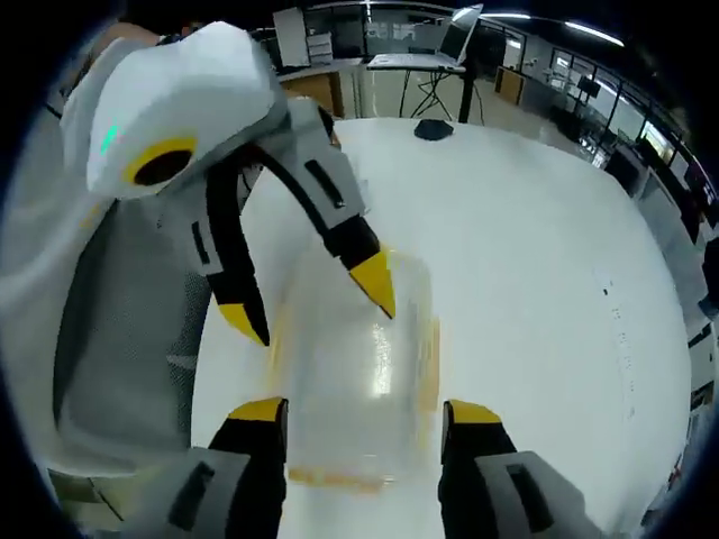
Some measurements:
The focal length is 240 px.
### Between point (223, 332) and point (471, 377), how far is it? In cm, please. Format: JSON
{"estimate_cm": 27.5}

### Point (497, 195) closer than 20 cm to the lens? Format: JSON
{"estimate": false}

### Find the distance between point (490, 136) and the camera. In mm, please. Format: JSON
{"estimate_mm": 435}

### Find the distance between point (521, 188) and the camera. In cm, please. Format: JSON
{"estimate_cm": 33.5}

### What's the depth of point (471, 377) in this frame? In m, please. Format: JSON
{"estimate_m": 0.201}

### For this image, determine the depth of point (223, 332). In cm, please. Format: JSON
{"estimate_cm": 24.1}

